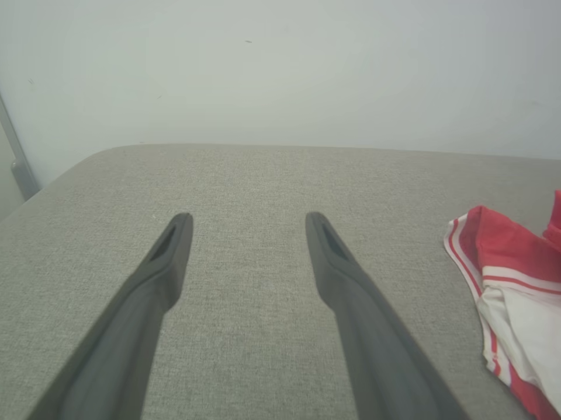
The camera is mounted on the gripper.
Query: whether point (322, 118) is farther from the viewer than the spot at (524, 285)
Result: yep
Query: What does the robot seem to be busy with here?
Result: Probably handling or folding cloth
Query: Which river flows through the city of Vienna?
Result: The Danube
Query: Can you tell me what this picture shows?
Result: Two dark gripper fingers reach over a plain grey surface, with a crumpled red and white striped cloth at the right and a pale wall behind.
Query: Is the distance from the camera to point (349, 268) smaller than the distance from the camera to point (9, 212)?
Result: yep
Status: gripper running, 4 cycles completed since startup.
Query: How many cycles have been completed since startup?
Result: 4 cycles have been completed since startup.
